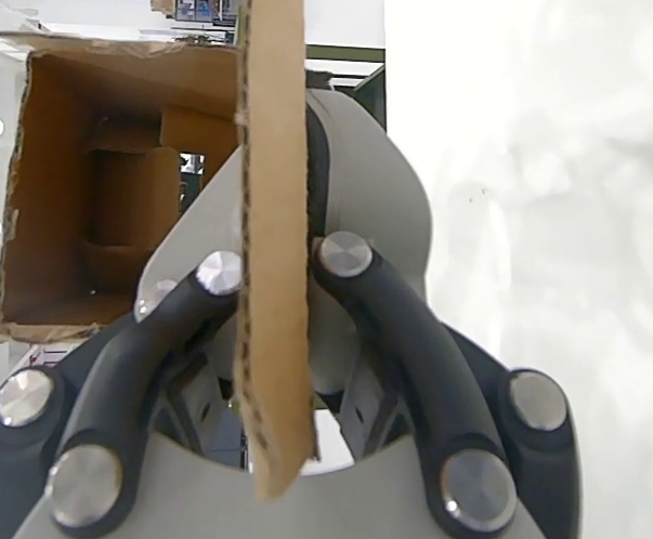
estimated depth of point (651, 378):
11.6 inches
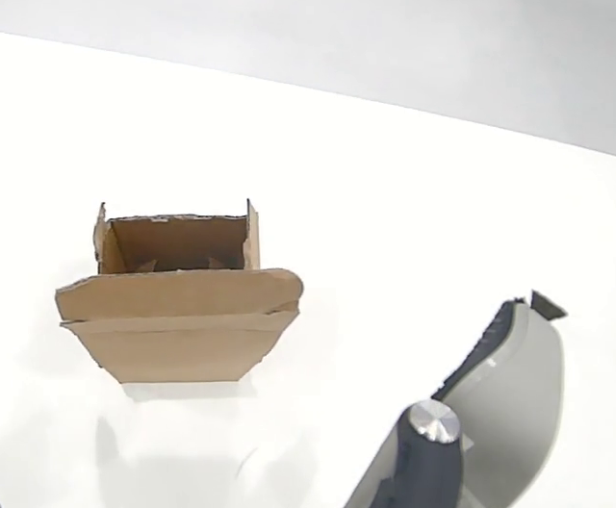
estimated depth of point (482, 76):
53.2 inches
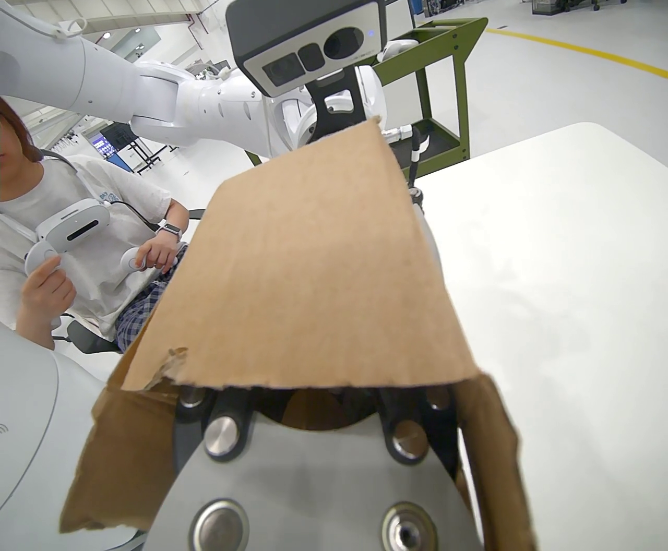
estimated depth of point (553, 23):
82.9 inches
